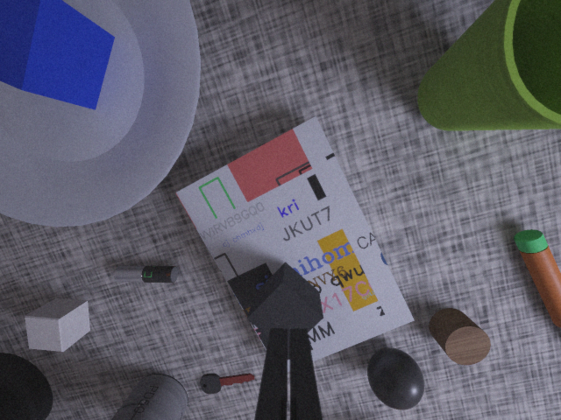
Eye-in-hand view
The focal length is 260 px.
(1) So which is further, the key located at <219, 381> or the book located at <300, 230>?
Solution: The key.
(2) If you stretched a string from the cylinder located at <459, 336> straight to the marker located at <542, 269>, how long would it be?
Solution: 8.0 cm.
(3) Give me the depth of the cylinder located at <459, 336>.
Solution: 20.0 cm.
(4) From where this photo was taken, how far away is the marker located at <542, 269>?
Solution: 19.8 cm.
(5) What depth would a depth sensor at the camera report for the cube located at <286, 303>?
Solution: 17.0 cm.
(6) If I drew a straight line from the spot at <141, 141> to the battery located at <145, 274>, how long would it be?
Solution: 11.0 cm.
